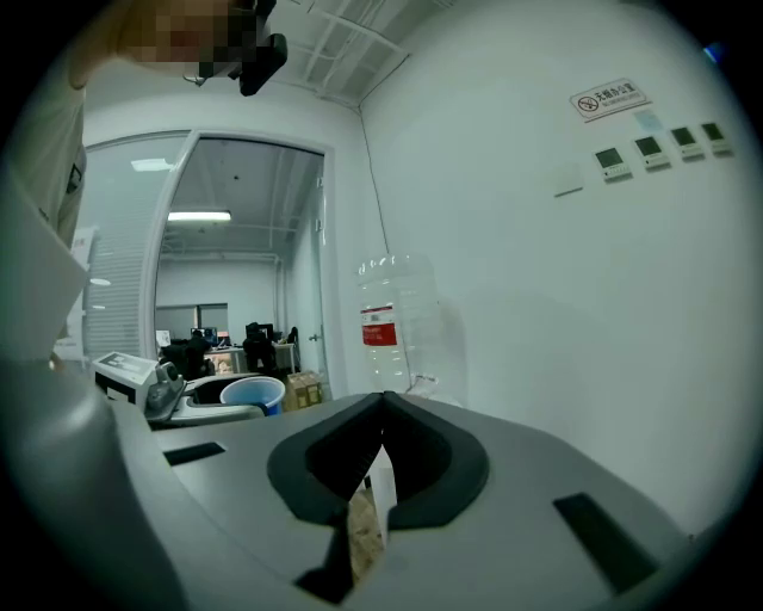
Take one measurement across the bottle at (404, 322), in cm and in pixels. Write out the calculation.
Physical size ~ 21.8 cm
Opposite edges: (362, 326), (440, 319)
Apparent size = sqrt((440 - 362)**2 + (326 - 319)**2) = 78 px
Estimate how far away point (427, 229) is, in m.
0.725
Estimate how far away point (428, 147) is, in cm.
66.6
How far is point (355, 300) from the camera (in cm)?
104.2
